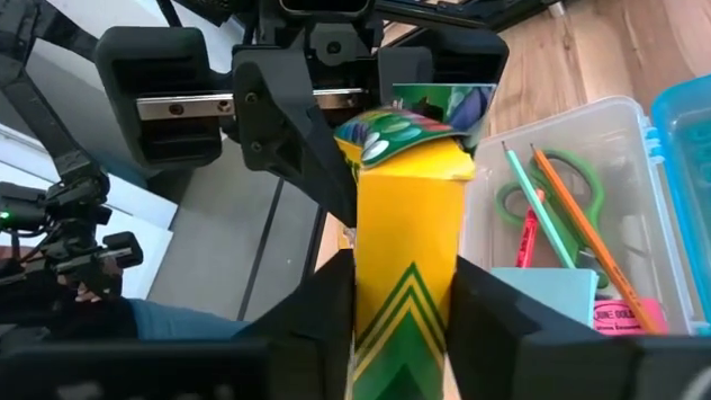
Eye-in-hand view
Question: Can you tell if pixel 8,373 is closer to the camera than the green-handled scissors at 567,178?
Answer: Yes.

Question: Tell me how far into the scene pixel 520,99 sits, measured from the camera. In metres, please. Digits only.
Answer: 0.363

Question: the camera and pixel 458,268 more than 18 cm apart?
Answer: No.

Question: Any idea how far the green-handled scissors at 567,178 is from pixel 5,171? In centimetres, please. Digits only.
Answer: 295.9

